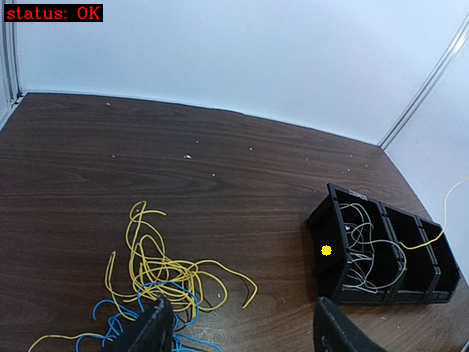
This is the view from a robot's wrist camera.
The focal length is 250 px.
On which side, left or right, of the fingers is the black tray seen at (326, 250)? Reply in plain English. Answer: I'm going with right.
